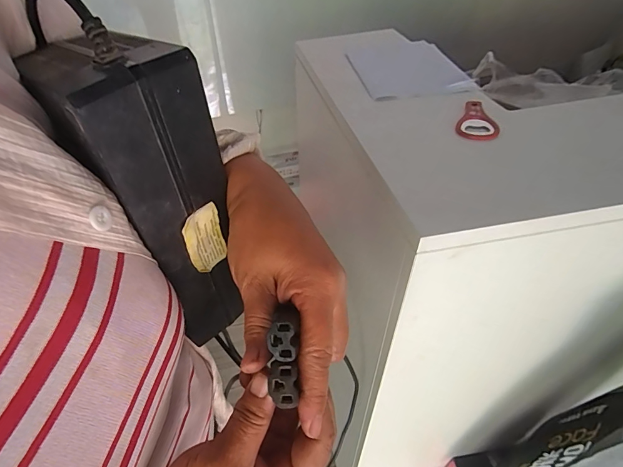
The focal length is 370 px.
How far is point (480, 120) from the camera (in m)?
0.441
